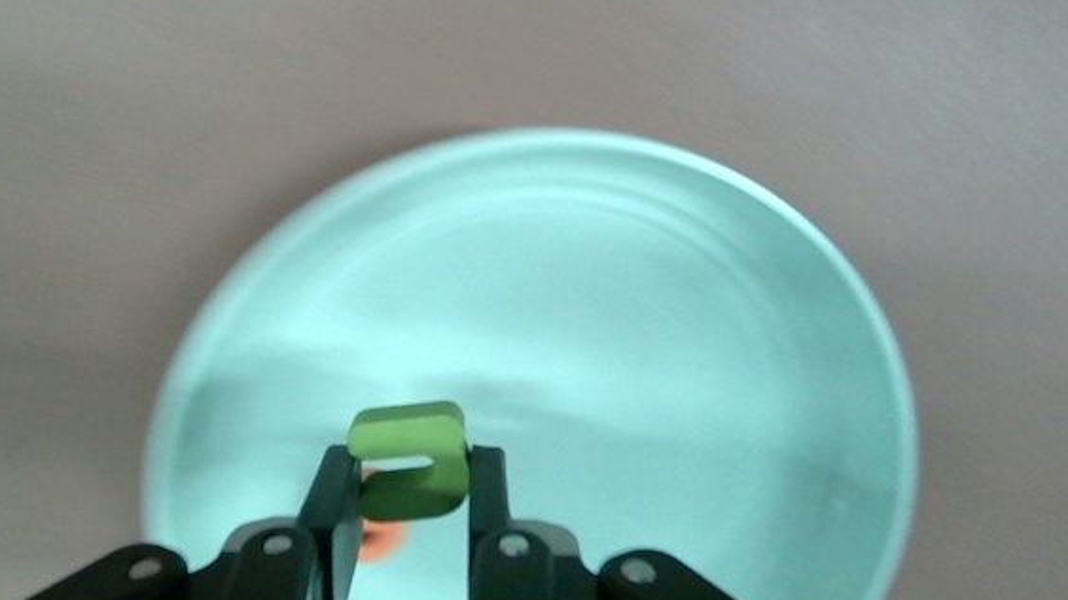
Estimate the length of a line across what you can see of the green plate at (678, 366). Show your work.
Actual span: about 18.5 cm
Opposite edges: (197, 317), (915, 428)
Apparent span = sqrt((915 - 197)^2 + (428 - 317)^2) = 727 px
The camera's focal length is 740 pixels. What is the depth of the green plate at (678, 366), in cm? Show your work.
Depth = focal length * actual span / apparent span = 740 * 18.5 / 727 = 18.8 cm
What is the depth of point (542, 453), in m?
0.206
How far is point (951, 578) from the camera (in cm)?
23.2
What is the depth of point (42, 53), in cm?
17.9
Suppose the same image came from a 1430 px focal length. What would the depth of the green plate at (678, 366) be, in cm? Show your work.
Depth = focal length * actual span / apparent span = 1430 * 18.5 / 727 = 36.4 cm
